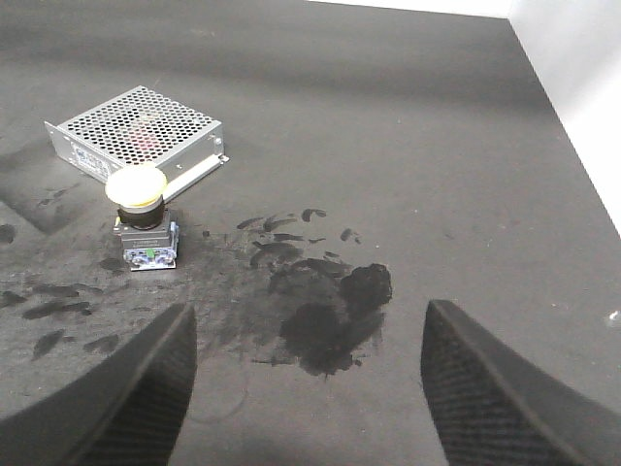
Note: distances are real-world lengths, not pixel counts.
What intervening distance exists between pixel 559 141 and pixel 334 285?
1.084 ft

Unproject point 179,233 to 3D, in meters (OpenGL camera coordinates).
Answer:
(-0.106, -0.014, -0.394)

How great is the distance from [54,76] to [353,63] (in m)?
0.366

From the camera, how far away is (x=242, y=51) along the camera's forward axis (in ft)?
2.112

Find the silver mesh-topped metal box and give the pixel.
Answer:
(135, 127)

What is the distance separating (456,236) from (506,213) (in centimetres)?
6.1

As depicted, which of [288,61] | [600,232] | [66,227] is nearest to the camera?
[66,227]

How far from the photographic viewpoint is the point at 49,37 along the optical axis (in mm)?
644

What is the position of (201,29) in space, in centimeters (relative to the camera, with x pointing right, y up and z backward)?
(-15.4, 26.7, -68.7)

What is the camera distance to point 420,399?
30.3cm

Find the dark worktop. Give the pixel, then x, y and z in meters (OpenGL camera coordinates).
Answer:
(408, 116), at (0.113, 0.114, -0.548)

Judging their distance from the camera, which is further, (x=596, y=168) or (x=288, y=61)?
(x=288, y=61)

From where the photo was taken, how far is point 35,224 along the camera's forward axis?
15.47 inches

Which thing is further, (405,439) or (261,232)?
(261,232)

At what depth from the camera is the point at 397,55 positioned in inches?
26.18

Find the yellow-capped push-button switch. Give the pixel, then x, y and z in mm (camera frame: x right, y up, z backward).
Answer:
(141, 208), at (-112, 6, -321)

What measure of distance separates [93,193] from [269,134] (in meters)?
0.182

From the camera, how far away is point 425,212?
0.432 m

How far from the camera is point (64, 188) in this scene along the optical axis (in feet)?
1.401

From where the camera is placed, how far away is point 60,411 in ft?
0.236
